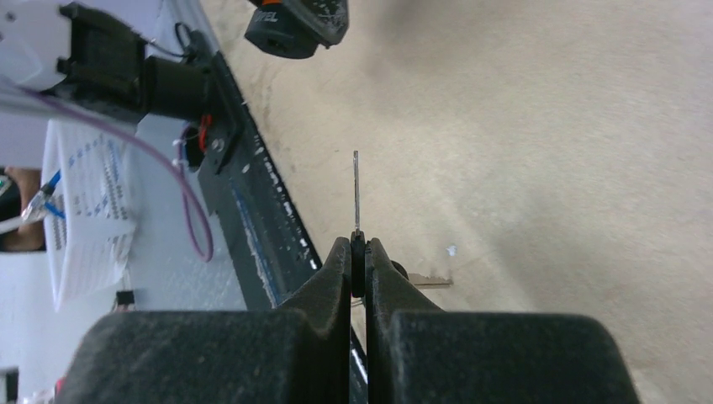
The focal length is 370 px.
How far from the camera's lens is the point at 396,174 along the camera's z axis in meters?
0.22

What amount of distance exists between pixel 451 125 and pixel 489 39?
0.148ft

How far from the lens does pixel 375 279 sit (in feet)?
0.33

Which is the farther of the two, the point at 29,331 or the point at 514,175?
the point at 29,331

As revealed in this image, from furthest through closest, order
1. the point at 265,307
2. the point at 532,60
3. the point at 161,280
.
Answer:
the point at 161,280, the point at 265,307, the point at 532,60

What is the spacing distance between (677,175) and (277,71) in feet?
0.97

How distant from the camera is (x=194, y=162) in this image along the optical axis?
1.500 feet

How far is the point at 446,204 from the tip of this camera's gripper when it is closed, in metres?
0.07

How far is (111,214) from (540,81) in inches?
27.56

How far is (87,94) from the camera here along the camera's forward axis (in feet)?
1.09

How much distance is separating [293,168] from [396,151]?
11.5 centimetres

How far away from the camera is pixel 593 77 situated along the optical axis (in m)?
0.15

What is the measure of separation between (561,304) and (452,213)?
66 millimetres

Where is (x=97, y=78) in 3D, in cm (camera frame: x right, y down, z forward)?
(-23.8, -11.6, 32.3)

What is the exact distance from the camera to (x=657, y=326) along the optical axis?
13.0 centimetres

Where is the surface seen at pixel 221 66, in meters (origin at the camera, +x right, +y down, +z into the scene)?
(-0.160, -0.159, 0.409)

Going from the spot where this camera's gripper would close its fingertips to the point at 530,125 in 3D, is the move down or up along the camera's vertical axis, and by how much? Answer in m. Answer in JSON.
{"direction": "up", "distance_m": 0.052}

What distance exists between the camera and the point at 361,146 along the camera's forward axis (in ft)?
0.81

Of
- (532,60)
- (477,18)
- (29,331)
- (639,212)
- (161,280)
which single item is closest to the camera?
(639,212)

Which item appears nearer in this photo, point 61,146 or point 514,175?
point 514,175

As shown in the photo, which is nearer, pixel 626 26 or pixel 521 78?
pixel 626 26

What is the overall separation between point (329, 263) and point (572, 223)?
0.344 ft

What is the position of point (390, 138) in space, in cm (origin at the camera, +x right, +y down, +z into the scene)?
(1.7, -4.3, 22.6)

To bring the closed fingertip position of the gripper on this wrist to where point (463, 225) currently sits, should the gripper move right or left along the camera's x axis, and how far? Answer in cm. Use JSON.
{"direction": "right", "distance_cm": 5.3}

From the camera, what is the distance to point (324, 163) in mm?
275

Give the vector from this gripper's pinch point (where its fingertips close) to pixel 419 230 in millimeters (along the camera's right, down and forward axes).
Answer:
(34, -3, 58)

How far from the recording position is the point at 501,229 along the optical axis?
17.3 cm
